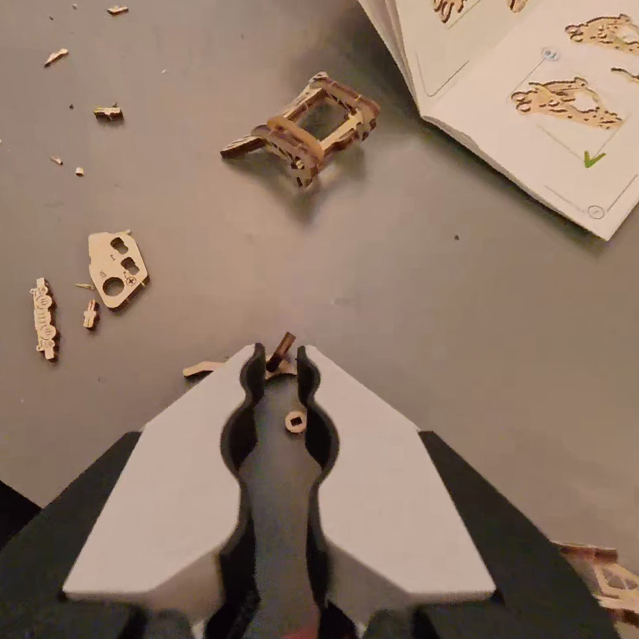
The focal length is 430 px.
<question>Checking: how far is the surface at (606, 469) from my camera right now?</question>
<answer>0.153 m.</answer>
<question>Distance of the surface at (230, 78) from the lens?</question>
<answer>0.208 m.</answer>
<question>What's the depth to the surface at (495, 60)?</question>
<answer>0.213 m.</answer>
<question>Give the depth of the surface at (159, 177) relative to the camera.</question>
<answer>0.185 m.</answer>
